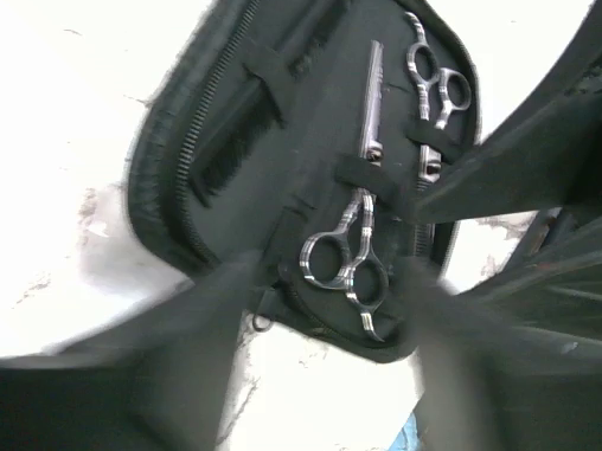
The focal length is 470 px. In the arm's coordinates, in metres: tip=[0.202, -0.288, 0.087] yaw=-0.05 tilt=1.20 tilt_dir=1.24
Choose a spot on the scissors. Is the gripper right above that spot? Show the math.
Scissors: pixel (371, 150)
Spot straight below the gripper: (248, 282)
Error right in the image ≈ 0.066 m
Error up in the image ≈ 0.073 m
Image right, in the arm's axes = (cos(yaw), sin(yaw)) = (cos(-0.05), sin(-0.05)) = (0.999, -0.050)
Image up, in the arm's axes = (-sin(yaw), cos(yaw)) = (0.050, 0.999)
Move = error right * image right + error up * image up = 0.066 * (0.999, -0.050) + 0.073 * (0.050, 0.999) = (0.070, 0.070) m
Goal = tip + move = (0.202, -0.288) + (0.070, 0.070) = (0.272, -0.218) m
Distance to move = sqrt(0.070^2 + 0.070^2) = 0.099 m
Lined up (within 0.02 m)? 0.099 >= 0.02, so no
